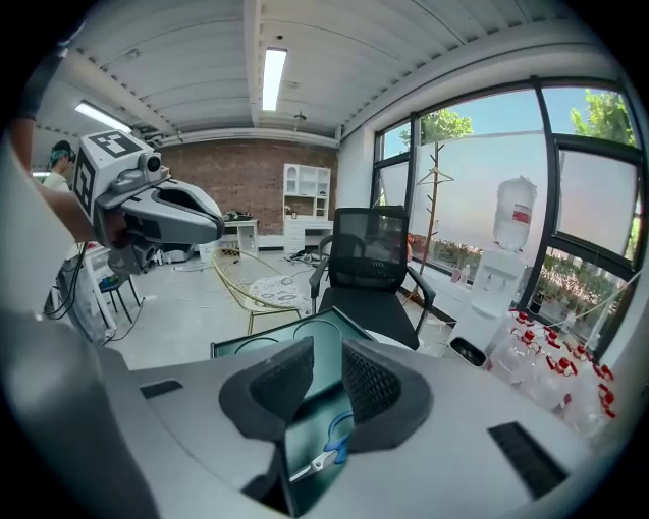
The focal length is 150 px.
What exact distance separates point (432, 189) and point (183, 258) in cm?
484.6

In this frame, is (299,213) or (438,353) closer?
(438,353)

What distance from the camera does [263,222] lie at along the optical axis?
374.2 cm

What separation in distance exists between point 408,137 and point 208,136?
4155 millimetres

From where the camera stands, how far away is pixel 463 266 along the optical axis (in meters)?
1.630

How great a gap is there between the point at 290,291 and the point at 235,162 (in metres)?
3.803

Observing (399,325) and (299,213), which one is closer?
(399,325)

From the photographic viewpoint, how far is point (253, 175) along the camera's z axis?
329.6 centimetres

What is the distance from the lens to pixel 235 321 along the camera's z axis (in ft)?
4.516

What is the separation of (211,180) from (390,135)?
4138 millimetres

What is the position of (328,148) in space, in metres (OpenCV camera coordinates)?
(0.106, -2.976, 3.594)

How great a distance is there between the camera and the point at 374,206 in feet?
10.672

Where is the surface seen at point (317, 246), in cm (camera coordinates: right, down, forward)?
(-19.8, -35.3, 424.7)

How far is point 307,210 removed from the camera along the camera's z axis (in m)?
3.908

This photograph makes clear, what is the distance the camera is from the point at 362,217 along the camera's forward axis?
1061mm

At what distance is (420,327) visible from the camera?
68.2 cm

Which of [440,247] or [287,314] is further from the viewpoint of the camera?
[440,247]
